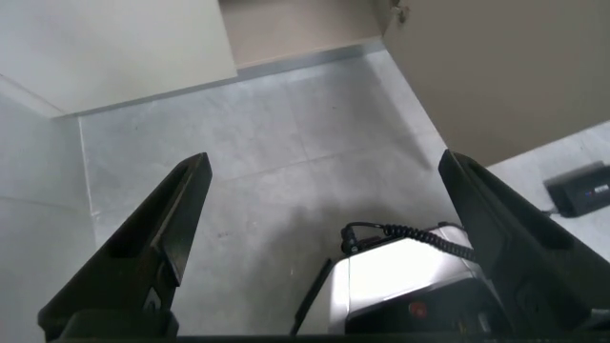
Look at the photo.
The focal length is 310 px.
Tell me how far into the scene the spot at (552,199) sits, measured from the camera. (Unit: inches)
About 32.0 in.
camera to the spot at (411,108) longer than camera to the spot at (414,246)? Answer yes or no.
Yes.
how far is it the spot at (102,94) to the spot at (552,199)
(Unit: inches)
About 44.8 in.
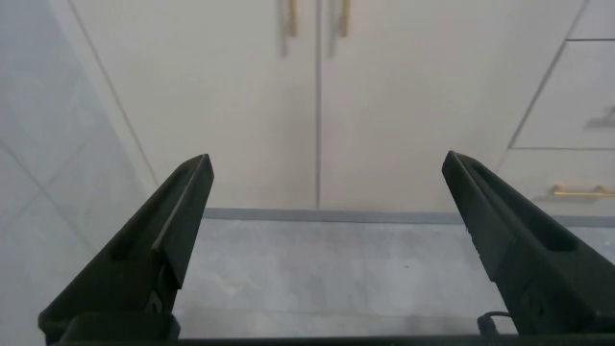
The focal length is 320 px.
Tell me how far into the scene the spot at (100,133) sits, measured from the camera. (Unit: inches)
About 24.2 in.
camera to the spot at (329,155) longer than camera to the spot at (337,62)? Answer yes or no.
Yes.
how far is it the spot at (434,184) to the spot at (337,62)
(Unit: inches)
About 15.0 in.
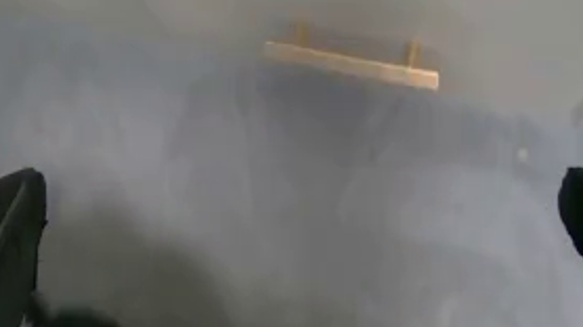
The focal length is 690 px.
Tell me how far into the scene the spot at (405,258) sits, measured from the camera. (Unit: inches)
About 29.0 in.
how far is it the spot at (152,141) to the spot at (139,292)
(Unit: inches)
About 6.8 in.
